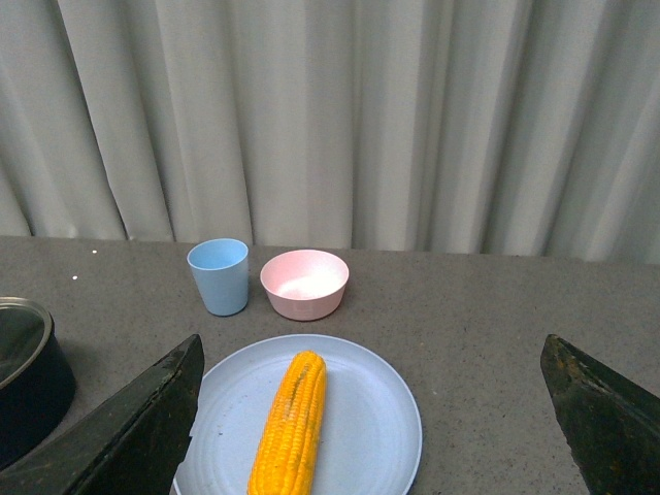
**The point at x=596, y=328 or the point at x=59, y=281, farther from camera?**
the point at x=59, y=281

**Depth to the point at x=569, y=243, please. [cm] No need to be exact.**
70 cm

**In this picture, how far from the camera is the point at x=419, y=326 in cm? No need to be exact.**
54 cm

**Tell me whether the point at x=429, y=469 is closer to the camera than the point at x=141, y=408.**
no

**what is distance of the point at x=312, y=263 to the camera
[cm] No need to be exact.**
63 cm

